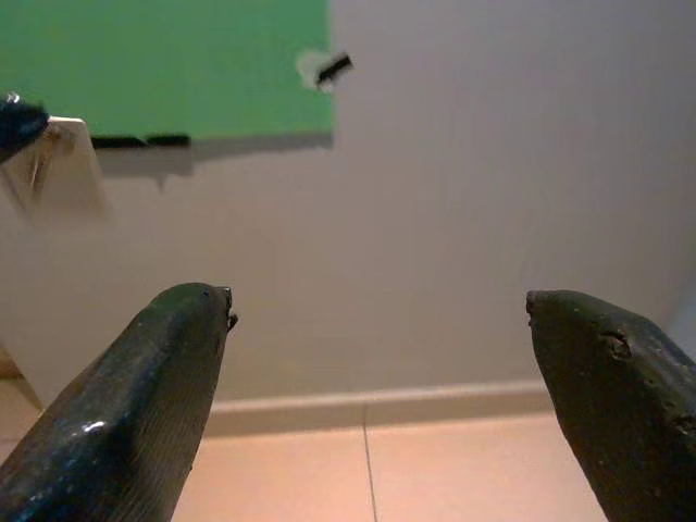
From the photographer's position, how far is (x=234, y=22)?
1.646 feet

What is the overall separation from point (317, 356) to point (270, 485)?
0.263 m

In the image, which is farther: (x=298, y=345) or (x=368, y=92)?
(x=298, y=345)

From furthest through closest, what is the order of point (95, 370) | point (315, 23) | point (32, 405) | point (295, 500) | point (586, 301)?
point (32, 405) → point (295, 500) → point (315, 23) → point (586, 301) → point (95, 370)

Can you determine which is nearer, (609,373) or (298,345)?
(609,373)

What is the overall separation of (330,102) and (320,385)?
572 millimetres

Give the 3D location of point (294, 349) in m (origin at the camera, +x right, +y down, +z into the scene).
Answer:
(-0.107, 0.172, 0.833)

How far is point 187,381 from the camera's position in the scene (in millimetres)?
74

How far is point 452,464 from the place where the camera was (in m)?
0.855

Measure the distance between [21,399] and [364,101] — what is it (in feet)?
3.314

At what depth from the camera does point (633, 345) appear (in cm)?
6.8

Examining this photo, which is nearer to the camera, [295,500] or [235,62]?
[235,62]

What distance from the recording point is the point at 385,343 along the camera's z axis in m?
0.836

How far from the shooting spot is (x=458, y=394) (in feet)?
2.946

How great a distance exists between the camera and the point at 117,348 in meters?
0.066

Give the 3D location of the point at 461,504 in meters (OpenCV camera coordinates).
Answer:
(0.206, 0.451, 0.805)

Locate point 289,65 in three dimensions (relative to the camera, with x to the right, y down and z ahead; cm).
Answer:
(-7.4, -23.8, 53.3)

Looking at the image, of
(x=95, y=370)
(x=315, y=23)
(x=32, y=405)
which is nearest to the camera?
(x=95, y=370)

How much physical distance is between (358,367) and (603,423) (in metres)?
0.820

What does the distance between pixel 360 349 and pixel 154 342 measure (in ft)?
2.602

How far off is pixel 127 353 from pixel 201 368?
0.019 m

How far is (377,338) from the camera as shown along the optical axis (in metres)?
0.828

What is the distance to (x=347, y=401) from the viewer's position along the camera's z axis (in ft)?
2.938
